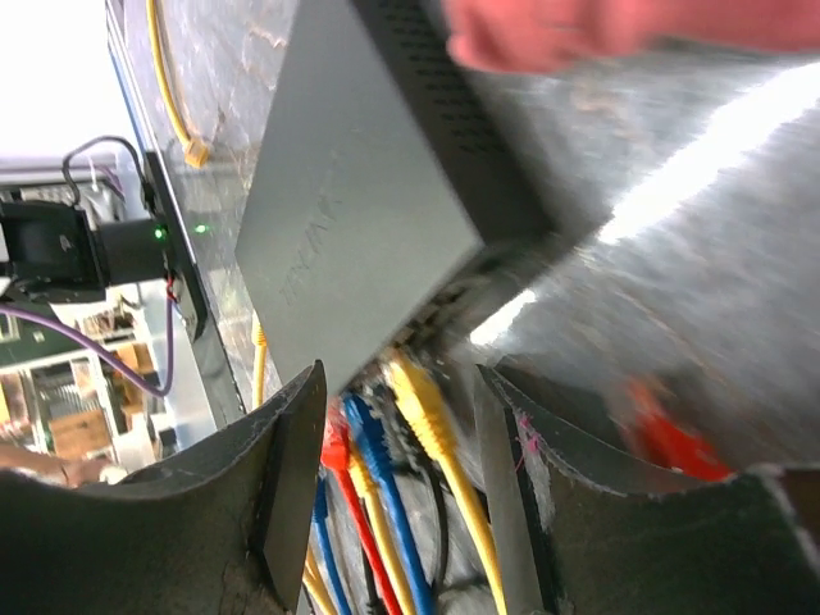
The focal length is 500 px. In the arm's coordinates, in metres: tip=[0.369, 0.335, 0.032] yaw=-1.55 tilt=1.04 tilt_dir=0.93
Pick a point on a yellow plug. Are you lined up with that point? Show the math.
Yellow plug: at (418, 392)
Going straight down, the gripper lands at: (458, 359)
Error right in the image ≈ -0.005 m
Error up in the image ≈ -0.010 m
Image right, in the arm's axes = (cos(yaw), sin(yaw)) = (cos(-1.55), sin(-1.55)) = (0.021, -1.000)
Image up, in the arm's axes = (-sin(yaw), cos(yaw)) = (1.000, 0.021)
Move = error right * image right + error up * image up = -0.005 * (0.021, -1.000) + (-0.010) * (1.000, 0.021) = (-0.010, 0.005) m
New position = tip + move = (0.369, 0.335) + (-0.010, 0.005) = (0.359, 0.340) m
Distance to move = sqrt((-0.010)^2 + 0.005^2) = 0.011 m
Lined up (within 0.02 m)? 0.011 < 0.02, so yes
